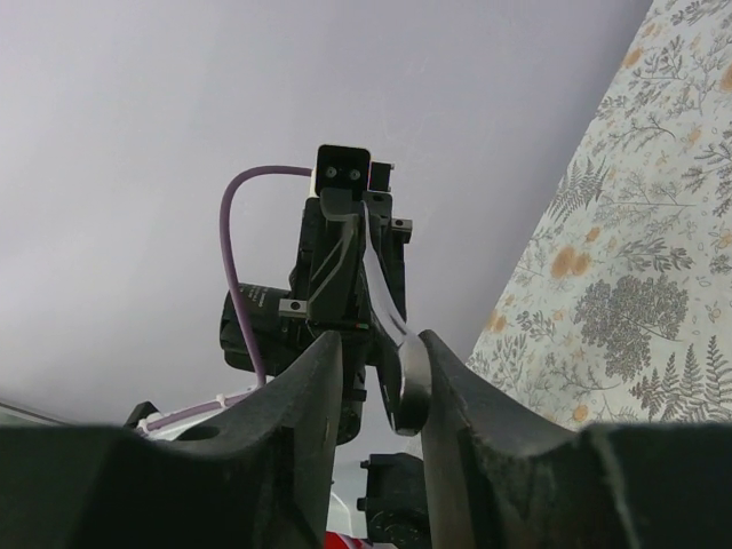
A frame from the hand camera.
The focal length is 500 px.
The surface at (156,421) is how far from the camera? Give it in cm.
48.7 cm.
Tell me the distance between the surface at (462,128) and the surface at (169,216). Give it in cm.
45.5 cm.
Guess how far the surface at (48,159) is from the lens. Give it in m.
0.709 m.
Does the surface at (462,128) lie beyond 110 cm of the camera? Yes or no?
No.
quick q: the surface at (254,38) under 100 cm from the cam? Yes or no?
Yes.
